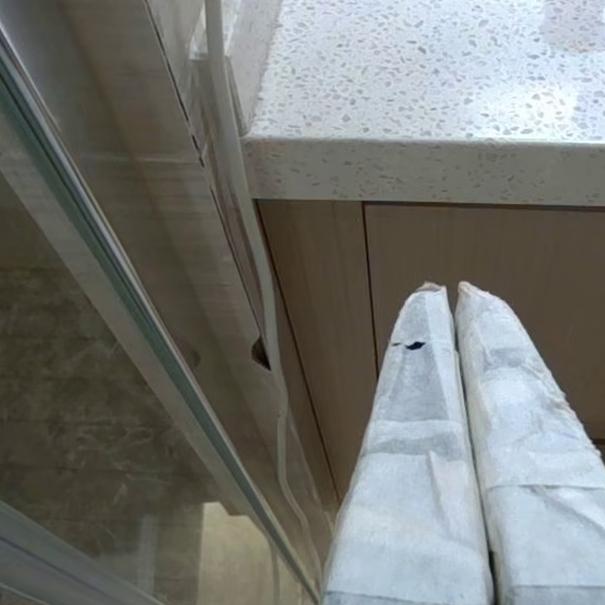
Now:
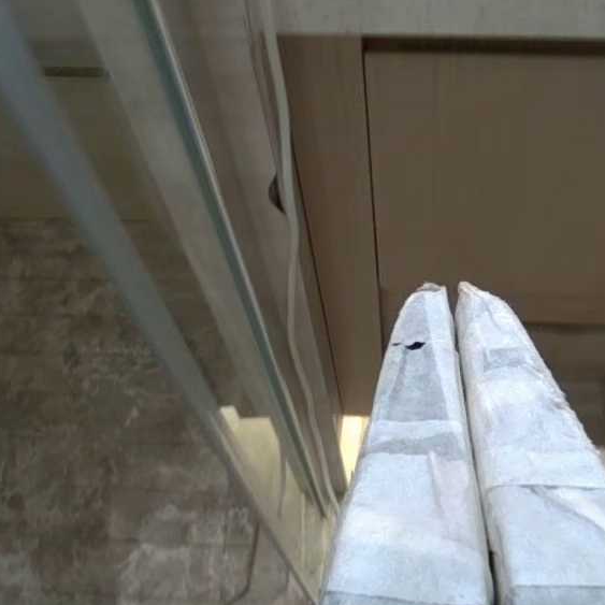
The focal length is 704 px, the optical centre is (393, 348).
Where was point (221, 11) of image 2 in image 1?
[188, 186]
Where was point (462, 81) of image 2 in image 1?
[483, 231]
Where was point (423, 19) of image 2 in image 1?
[439, 186]
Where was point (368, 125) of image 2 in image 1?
[370, 269]
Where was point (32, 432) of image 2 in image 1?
[11, 510]
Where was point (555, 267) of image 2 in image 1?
[582, 396]
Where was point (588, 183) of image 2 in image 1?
out of view
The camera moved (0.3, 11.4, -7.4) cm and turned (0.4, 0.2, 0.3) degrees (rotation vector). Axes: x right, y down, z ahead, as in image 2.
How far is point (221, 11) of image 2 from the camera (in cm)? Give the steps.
Same point in image 1: (188, 186)
Lens distortion: small
Corrected for the turn = (188, 186) rotated by (-0.4, -0.2, -0.3) degrees = (185, 192)
Parallax in y = 192 − 11 = 181 px
Pixels from centre = 192 − 348 = -156 px
Depth = (focal length × move down − pixels from centre × move ahead) / parallax = (704 × 11.4 − (-156) × (-7.4)) / 181 = (8025.6 − 1154.4) / 181 = 6871.2 / 181 = 38.0 cm
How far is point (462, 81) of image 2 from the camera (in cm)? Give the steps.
Same point in image 1: (483, 231)
Lens distortion: small
Corrected for the turn = (483, 231) rotated by (-0.4, -0.2, -0.3) degrees = (480, 236)
Parallax in y = 236 − 81 = 155 px
Pixels from centre = 236 − 348 = -112 px
Depth = (focal length × move down − pixels from centre × move ahead) / parallax = (704 × 11.4 − (-112) × (-7.4)) / 155 = (8025.6 − 828.8) / 155 = 7196.8 / 155 = 46.4 cm
